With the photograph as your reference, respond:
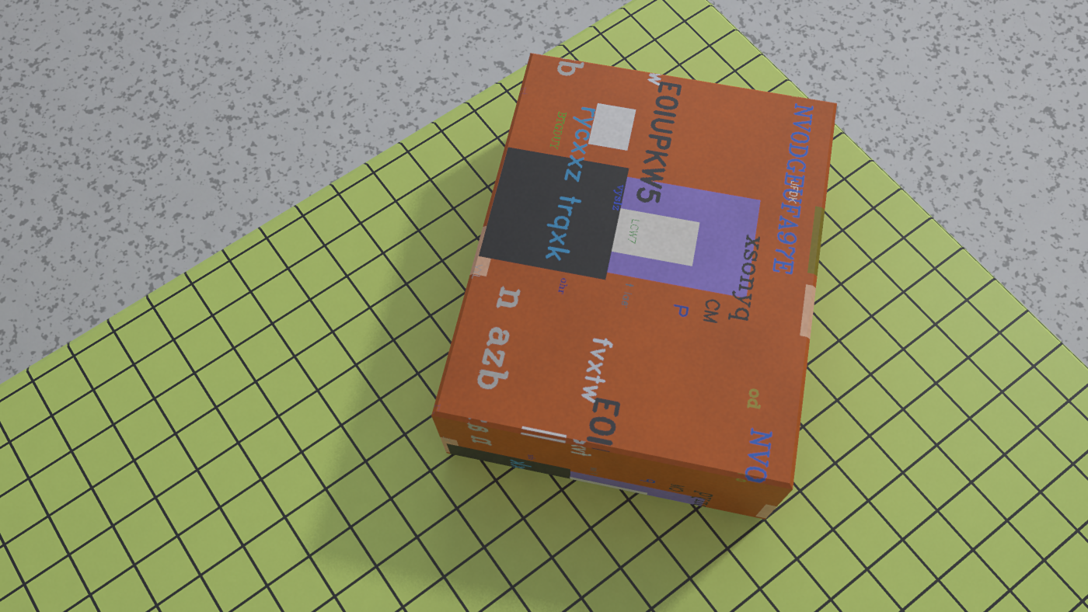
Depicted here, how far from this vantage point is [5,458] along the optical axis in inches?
8.11

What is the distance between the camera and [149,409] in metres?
0.210

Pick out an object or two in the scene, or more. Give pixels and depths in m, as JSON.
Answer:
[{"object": "box", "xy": [644, 287], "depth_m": 0.189}]

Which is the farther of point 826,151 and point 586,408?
point 826,151

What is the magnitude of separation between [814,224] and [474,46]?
952 mm

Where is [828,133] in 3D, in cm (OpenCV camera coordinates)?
(5.9, -3.6, 20.3)

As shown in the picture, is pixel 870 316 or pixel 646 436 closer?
pixel 646 436

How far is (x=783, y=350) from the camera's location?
18.3 cm

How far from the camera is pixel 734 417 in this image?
0.178 m

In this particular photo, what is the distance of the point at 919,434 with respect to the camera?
205 millimetres

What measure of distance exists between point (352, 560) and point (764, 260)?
0.101 metres

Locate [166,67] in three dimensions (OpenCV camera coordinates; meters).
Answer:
(-0.422, -0.267, 1.092)

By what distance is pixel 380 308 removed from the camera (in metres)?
0.218

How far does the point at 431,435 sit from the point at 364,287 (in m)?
0.038

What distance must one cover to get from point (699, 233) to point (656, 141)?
0.075ft

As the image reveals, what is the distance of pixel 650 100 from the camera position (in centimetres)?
20.7

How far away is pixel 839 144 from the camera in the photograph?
0.767 ft

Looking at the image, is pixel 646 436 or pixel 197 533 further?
pixel 197 533
